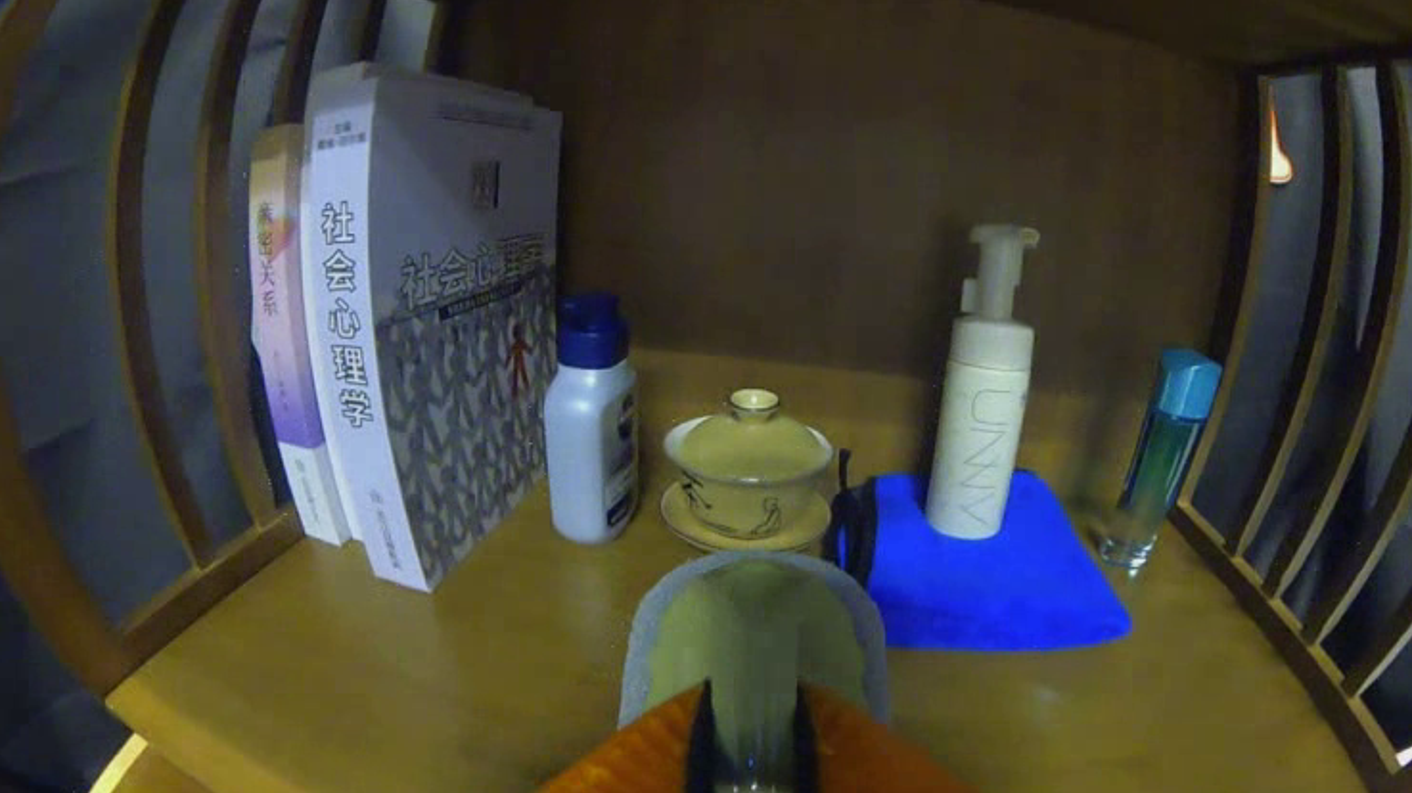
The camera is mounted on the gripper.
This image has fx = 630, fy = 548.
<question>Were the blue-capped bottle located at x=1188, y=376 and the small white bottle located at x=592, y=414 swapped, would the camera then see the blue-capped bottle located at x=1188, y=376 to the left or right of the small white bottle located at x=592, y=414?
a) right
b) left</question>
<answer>b)</answer>
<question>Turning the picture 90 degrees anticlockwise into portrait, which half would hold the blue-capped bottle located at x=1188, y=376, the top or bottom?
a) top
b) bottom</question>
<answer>a)</answer>
